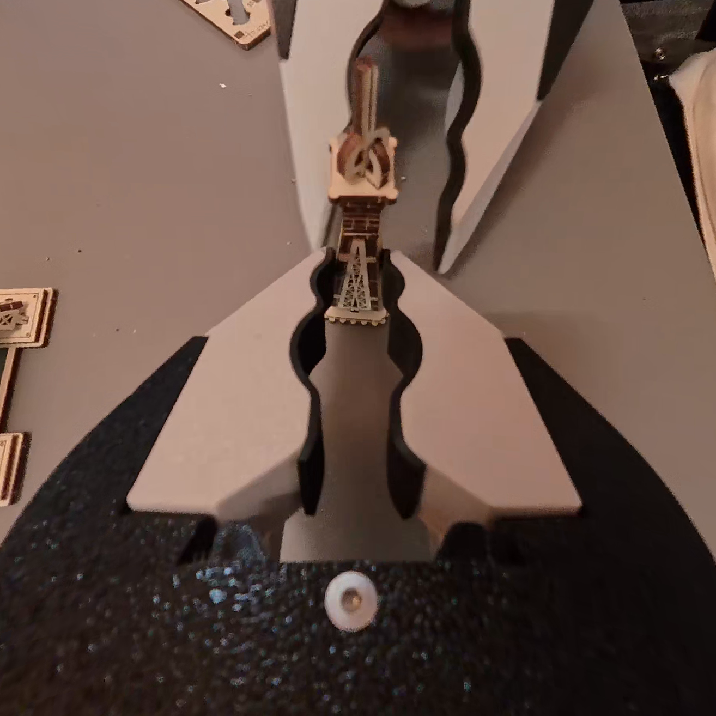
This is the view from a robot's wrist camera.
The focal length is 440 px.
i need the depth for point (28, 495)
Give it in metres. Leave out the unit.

0.170

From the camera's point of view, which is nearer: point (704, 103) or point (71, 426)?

point (71, 426)

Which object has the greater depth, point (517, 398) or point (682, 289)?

point (682, 289)

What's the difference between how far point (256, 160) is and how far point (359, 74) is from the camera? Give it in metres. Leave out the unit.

0.107

